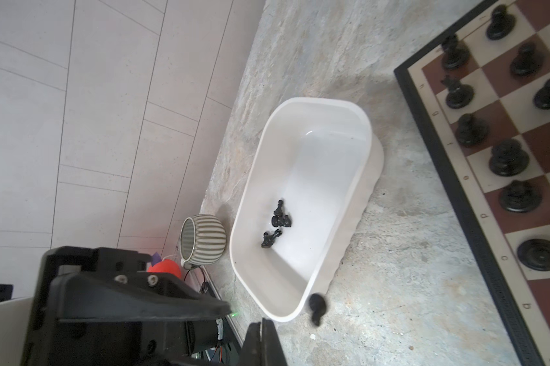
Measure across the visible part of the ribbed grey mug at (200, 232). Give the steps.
Real span ≈ 9.7 cm
Opposite edges: (198, 215), (206, 264)
Apparent span = √((206 - 198)² + (264 - 215)²) = 50 px
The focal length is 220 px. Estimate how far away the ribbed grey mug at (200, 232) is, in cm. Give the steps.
Distance = focal length × real span / apparent span = 220 × 9.7 / 50 = 42.7 cm
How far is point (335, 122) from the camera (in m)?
0.277
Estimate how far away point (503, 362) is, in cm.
16.7
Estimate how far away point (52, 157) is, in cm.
44.9
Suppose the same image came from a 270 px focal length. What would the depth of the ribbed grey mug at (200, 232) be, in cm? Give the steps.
Distance = focal length × real span / apparent span = 270 × 9.7 / 50 = 52.4 cm
